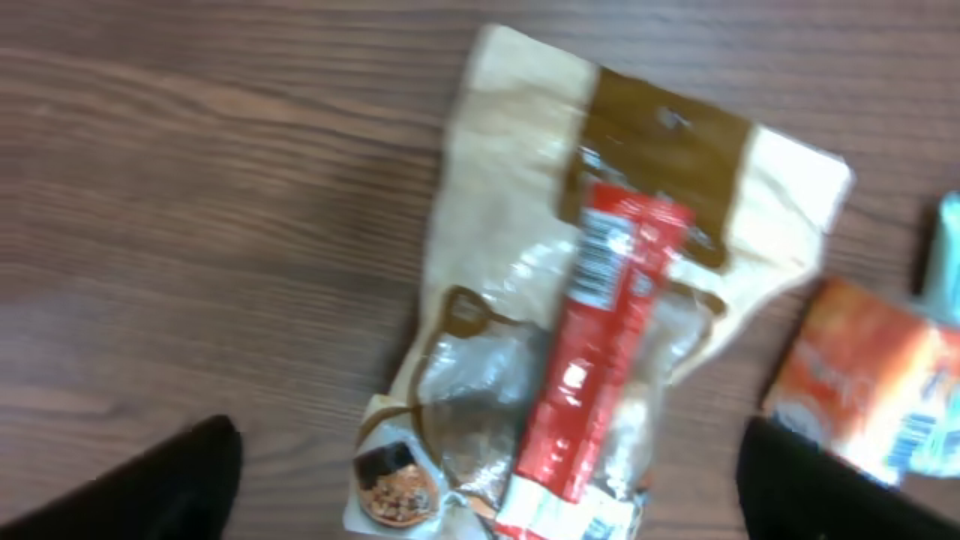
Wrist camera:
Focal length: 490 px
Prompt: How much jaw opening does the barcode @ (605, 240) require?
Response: 1.6 cm

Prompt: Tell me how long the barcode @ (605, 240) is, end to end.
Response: 3.3 cm

